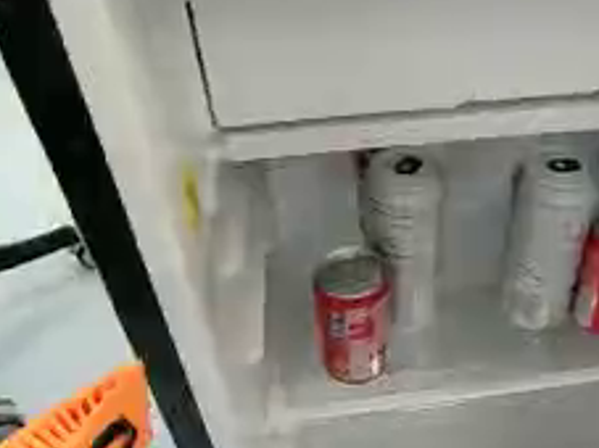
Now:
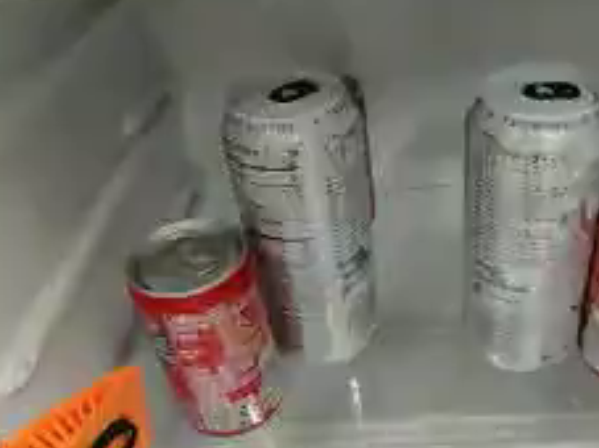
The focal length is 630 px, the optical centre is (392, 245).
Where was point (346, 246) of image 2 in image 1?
[437, 258]
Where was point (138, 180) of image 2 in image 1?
[263, 211]
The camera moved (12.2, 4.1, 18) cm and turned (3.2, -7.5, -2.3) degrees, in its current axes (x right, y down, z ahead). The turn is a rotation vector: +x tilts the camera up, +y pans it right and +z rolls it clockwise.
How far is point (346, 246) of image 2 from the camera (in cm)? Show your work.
Match in image 1: (437, 258)
Lens distortion: small
With the camera's turn undone = (437, 258) rotated by (-3.2, 7.5, 2.3) degrees = (520, 297)
Shift in x = 520 − 346 = 174 px
Pixels from centre = 520 − 392 = 128 px
Depth = (focal length × move right − pixels from centre × move ahead) ÷ shift = (630 × 12.2 − 128 × 18) ÷ 174 = (7686 − 2304) ÷ 174 = 5382 ÷ 174 = 30.9 cm
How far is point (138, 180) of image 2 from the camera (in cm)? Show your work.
Match in image 1: (263, 211)
Lens distortion: small
With the camera's turn undone = (263, 211) rotated by (-3.2, 7.5, 2.3) degrees = (348, 243)
Shift in x = 348 − 138 = 210 px
Pixels from centre = 348 − 392 = -44 px
Depth = (focal length × move right − pixels from centre × move ahead) ÷ shift = (630 × 12.2 − (-44) × 18) ÷ 210 = (7686 − (-792)) ÷ 210 = 8478 ÷ 210 = 40.4 cm
